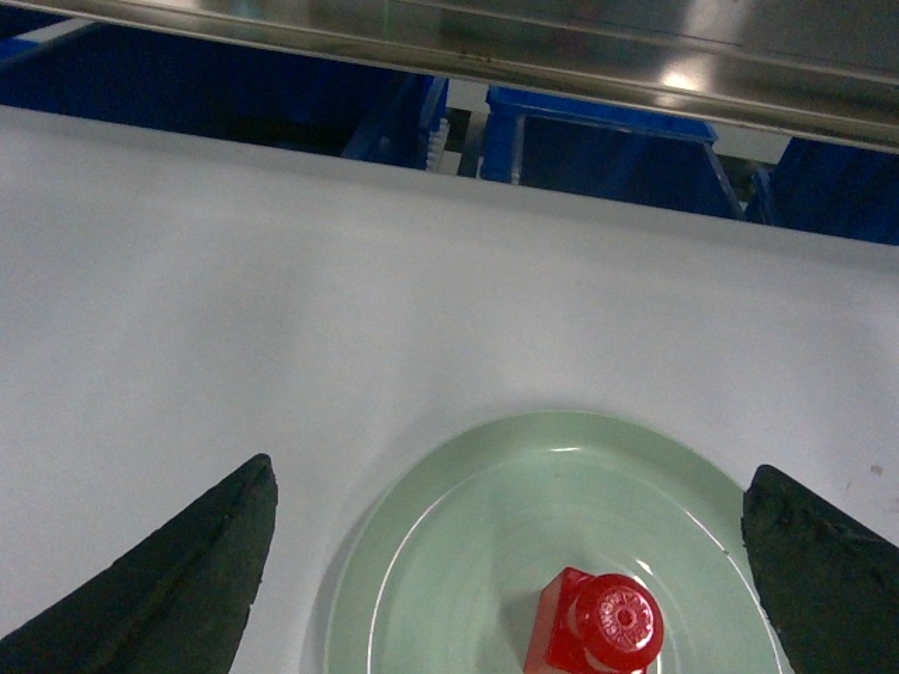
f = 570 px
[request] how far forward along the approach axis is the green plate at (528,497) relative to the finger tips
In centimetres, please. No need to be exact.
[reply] 9 cm
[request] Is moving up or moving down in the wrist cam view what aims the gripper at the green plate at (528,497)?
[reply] Down
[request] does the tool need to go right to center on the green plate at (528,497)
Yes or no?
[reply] Yes
